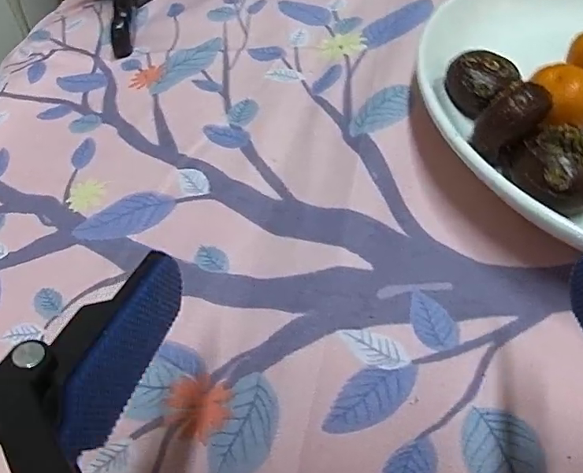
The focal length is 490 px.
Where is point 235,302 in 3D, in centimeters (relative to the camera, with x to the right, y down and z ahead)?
(-2.3, 2.7, 19.6)

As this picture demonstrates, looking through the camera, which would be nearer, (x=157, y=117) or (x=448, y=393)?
(x=448, y=393)

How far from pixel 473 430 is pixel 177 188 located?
0.573 feet

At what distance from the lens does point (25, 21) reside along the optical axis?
1.140m

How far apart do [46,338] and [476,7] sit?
29.5cm

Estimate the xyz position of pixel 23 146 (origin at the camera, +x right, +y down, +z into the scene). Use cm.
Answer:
(-18.2, -4.8, 28.8)

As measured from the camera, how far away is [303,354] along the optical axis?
6.92 inches

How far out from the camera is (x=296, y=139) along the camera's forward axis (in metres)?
0.247

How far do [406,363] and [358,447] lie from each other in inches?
1.42

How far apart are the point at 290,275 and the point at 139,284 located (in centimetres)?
9.9

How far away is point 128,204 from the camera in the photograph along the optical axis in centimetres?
24.1

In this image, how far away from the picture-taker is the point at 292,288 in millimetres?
194

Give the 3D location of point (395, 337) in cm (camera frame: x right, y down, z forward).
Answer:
(3.7, 3.8, 17.5)

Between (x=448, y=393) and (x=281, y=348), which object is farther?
(x=281, y=348)

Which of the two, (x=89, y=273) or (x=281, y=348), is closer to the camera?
(x=281, y=348)

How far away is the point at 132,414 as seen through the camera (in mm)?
172

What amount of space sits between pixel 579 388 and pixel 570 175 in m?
0.082

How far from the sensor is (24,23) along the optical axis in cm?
113.7

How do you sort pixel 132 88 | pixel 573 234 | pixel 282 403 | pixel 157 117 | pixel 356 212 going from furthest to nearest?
1. pixel 132 88
2. pixel 157 117
3. pixel 356 212
4. pixel 282 403
5. pixel 573 234

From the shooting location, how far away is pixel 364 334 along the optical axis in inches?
6.95

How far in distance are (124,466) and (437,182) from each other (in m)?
0.179

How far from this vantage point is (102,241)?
229mm

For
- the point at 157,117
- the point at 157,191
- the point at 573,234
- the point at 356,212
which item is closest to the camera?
the point at 573,234
